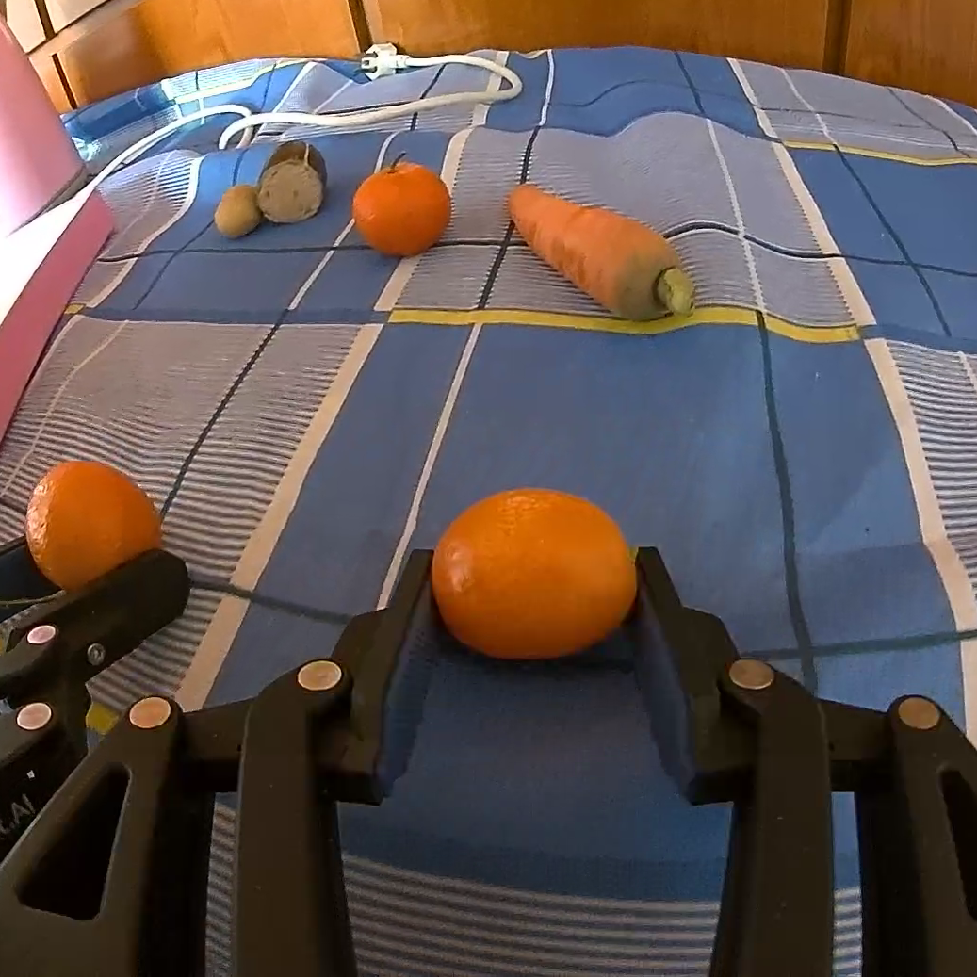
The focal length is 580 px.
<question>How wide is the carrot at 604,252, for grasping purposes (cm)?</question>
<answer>I'd put it at 2.7 centimetres.</answer>
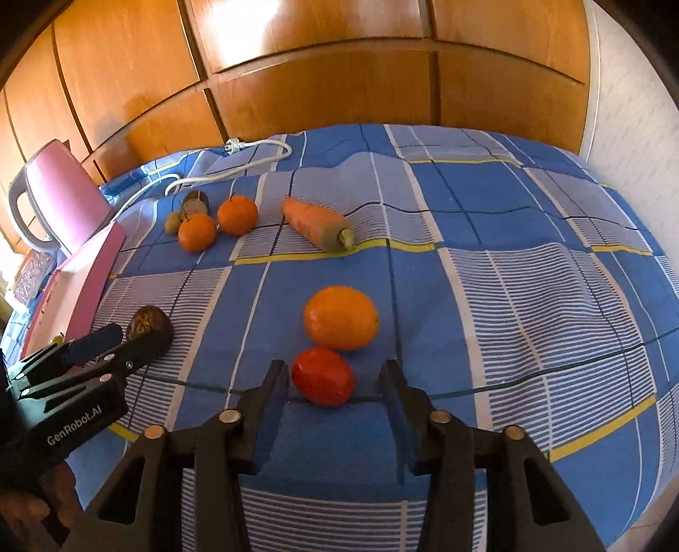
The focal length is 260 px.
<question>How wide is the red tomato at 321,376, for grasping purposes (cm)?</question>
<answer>I'd put it at 3.0 centimetres.</answer>
